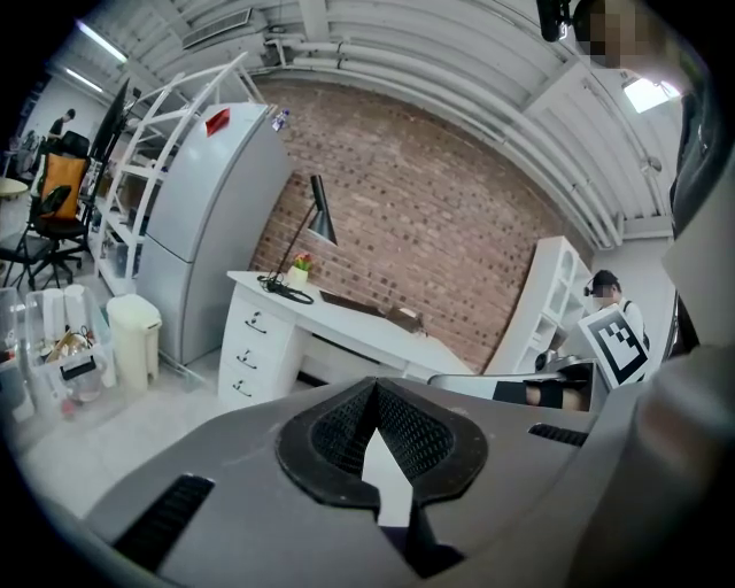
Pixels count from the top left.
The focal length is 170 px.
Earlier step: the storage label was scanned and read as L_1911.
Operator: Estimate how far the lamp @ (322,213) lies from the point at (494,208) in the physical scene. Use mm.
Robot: 1347 millimetres.
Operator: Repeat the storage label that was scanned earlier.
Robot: The scanned storage label was L_1911.
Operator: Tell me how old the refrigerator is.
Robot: Can't tell its age.
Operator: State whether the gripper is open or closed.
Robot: The gripper looks closed, with its jaws meeting at the tip.
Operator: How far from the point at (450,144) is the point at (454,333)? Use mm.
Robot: 1541 millimetres.
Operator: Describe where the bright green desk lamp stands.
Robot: The desk lamp is black, not bright green, and it stands on the white desk.
